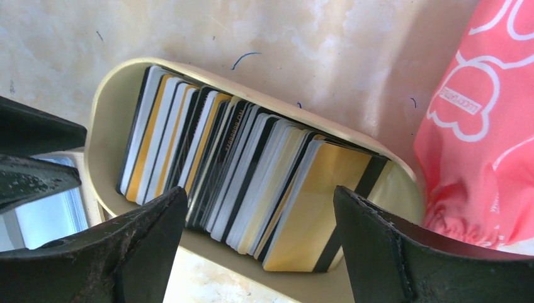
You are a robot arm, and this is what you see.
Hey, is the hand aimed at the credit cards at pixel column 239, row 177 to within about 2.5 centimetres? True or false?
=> True
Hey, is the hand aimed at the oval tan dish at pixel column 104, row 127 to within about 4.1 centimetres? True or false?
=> False
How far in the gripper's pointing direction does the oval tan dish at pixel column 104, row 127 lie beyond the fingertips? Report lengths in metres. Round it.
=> 0.04
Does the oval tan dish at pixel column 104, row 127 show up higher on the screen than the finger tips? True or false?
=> True
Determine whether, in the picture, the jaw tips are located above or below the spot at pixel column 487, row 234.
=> Above
